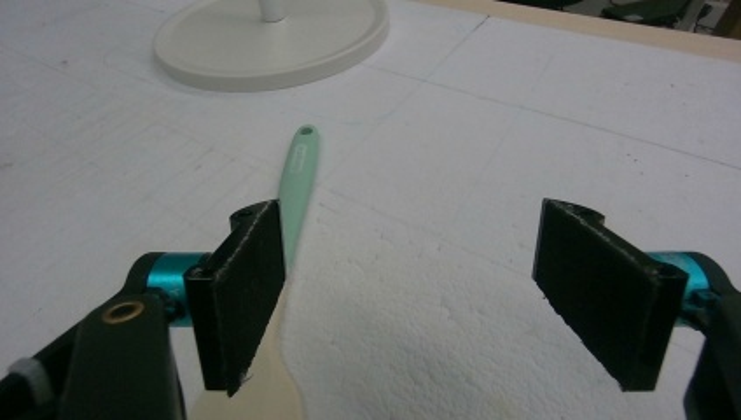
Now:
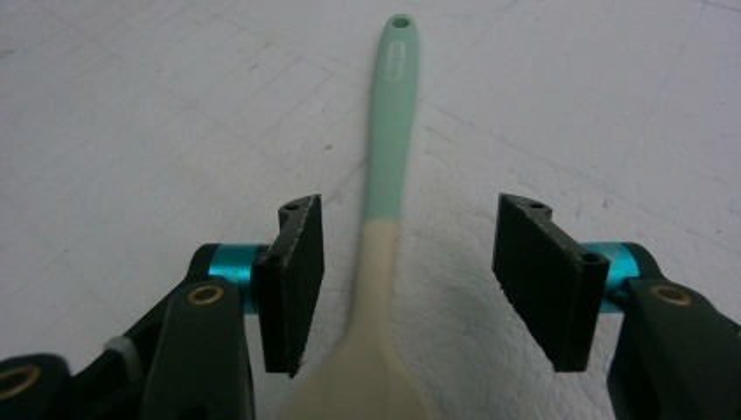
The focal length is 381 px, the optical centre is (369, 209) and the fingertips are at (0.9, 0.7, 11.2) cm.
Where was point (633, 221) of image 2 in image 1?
[456, 258]
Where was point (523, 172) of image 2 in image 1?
[384, 230]
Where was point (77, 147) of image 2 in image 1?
[56, 233]
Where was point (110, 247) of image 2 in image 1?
[76, 304]
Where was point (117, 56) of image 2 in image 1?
[94, 164]
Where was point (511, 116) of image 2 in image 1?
[380, 191]
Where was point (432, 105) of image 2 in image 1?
[325, 188]
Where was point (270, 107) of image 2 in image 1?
[207, 195]
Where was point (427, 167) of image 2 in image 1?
[317, 230]
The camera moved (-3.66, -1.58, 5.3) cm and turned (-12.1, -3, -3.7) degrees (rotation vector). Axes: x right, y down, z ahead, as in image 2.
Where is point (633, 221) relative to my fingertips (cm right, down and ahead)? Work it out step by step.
Same point in image 1: (456, 258)
Lens distortion: small
Corrected for the turn = (456, 258) rotated by (12.1, 3, 3.7) degrees = (476, 184)
Parallax in x = 476 - 633 = -157 px
Pixels from centre = 476 - 369 = 107 px
Depth = (focal length · move right - pixels from centre · move ahead) / parallax = (381 · (-3.66) - 107 · 5.3) / (-157) = (-1394.46 - 567.1) / (-157) = -1961.56 / (-157) = 12.5 cm
Right of the camera = (x - centre x) · depth / focal length = (633 - 369) · 12.5 / 381 = 8.7 cm
Down from the camera = (y - centre y) · depth / focal length = (221 - 209) · 12.5 / 381 = 0.4 cm
From the fingertips = (right, down, depth) - fingertips = (8.7, 0.4, 12.5) - (0.9, 0.7, 11.2) = (7.8, -0.3, 1.3) cm
Would the fingertips close on that exact spot? no
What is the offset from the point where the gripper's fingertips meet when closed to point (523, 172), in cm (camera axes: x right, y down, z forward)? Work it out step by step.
Same point in image 1: (384, 230)
Lens distortion: small
Corrected for the turn = (384, 230) rotated by (12.1, 3, 3.7) degrees = (406, 151)
Parallax in x = 406 - 523 = -117 px
Pixels from centre = 406 - 369 = 37 px
Depth = (focal length · move right - pixels from centre · move ahead) / parallax = (381 · (-3.66) - 37 · 5.3) / (-117) = (-1394.46 - 196.1) / (-117) = -1590.56 / (-117) = 13.6 cm
Right of the camera = (x - centre x) · depth / focal length = (523 - 369) · 13.6 / 381 = 5.5 cm
Down from the camera = (y - centre y) · depth / focal length = (172 - 209) · 13.6 / 381 = -1.3 cm
From the fingertips = (right, down, depth) - fingertips = (5.5, -1.3, 13.6) - (0.9, 0.7, 11.2) = (4.6, -2.0, 2.4) cm
Would the fingertips close on that exact spot? no
